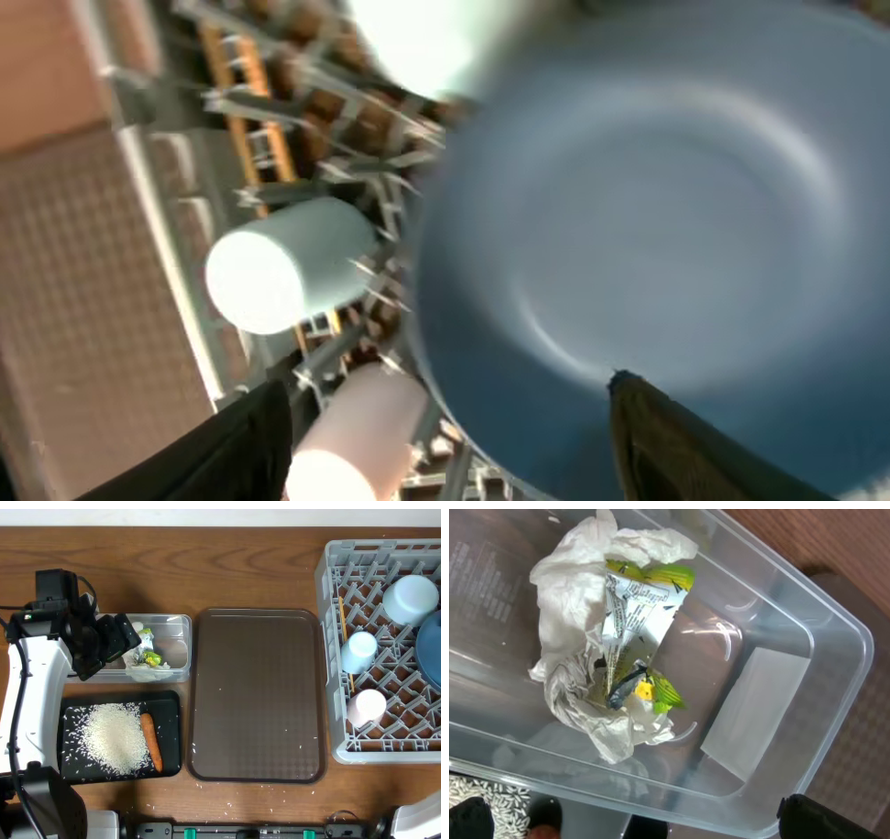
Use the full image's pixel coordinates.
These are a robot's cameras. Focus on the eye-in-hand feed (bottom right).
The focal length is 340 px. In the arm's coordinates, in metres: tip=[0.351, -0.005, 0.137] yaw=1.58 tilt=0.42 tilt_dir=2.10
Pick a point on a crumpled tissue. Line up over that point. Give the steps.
Crumpled tissue: pixel (567, 607)
Where the gripper would land: (569, 716)
Offset right in the picture ≈ 0.005 m
Offset up in the picture ≈ 0.057 m
Picture right, in the arm's axes = (cos(yaw), sin(yaw)) = (cos(1.58), sin(1.58)) = (-0.009, 1.000)
Picture up, in the arm's axes = (-sin(yaw), cos(yaw)) = (-1.000, -0.009)
Move = offset right · picture right + offset up · picture up = 0.005 · (-0.009, 1.000) + 0.057 · (-1.000, -0.009) = (-0.057, 0.004) m
Goal = tip + move = (0.351, -0.005) + (-0.057, 0.004) = (0.294, -0.001) m
Length of the move = √((-0.057)² + 0.004²) = 0.057 m
Already lined up (within 0.02 m)? 0.057 ≥ 0.02, so no
